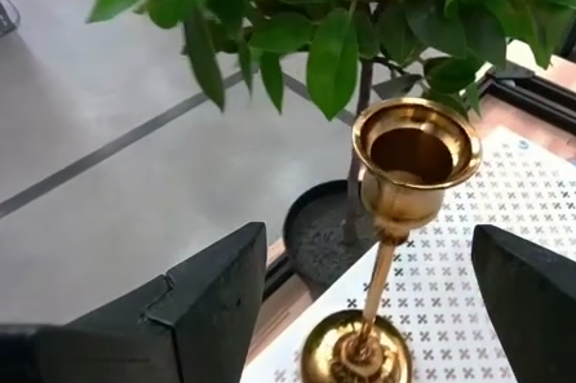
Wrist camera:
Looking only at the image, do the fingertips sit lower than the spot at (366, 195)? Yes.
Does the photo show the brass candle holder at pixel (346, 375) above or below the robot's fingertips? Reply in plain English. The brass candle holder at pixel (346, 375) appears below the robot's fingertips in the photo.
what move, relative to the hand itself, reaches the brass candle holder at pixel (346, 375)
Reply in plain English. To get to the brass candle holder at pixel (346, 375): 0.3 cm left, 14.2 cm down and 9.9 cm forward.
